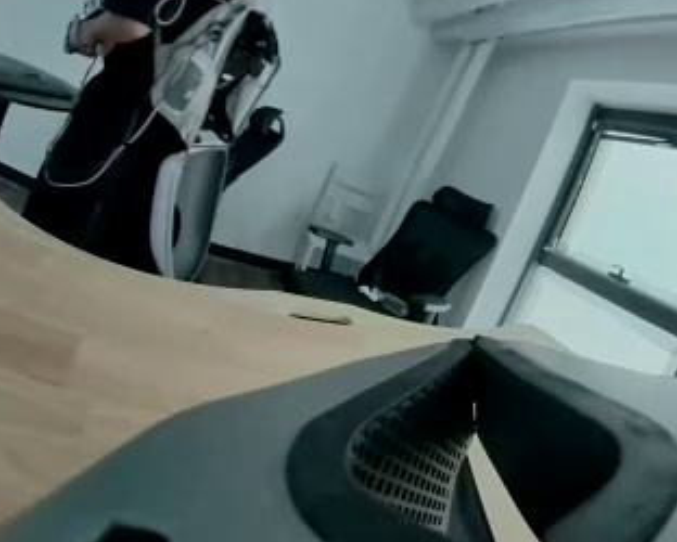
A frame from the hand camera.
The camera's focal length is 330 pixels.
farther from camera: point <504, 235> than point <387, 135>?
A: Yes
B: No

B: No

So how far away from us is point <628, 265> in this picture?
A: 1.11 m
B: 0.78 m
C: 2.23 m
D: 1.57 m

A: 1.11 m

What's the camera's distance to point <524, 183>?
A: 0.65 m
B: 1.37 m

B: 1.37 m

how far is it point <634, 282> to point <393, 194>
A: 2.73 m
B: 1.45 m

B: 1.45 m

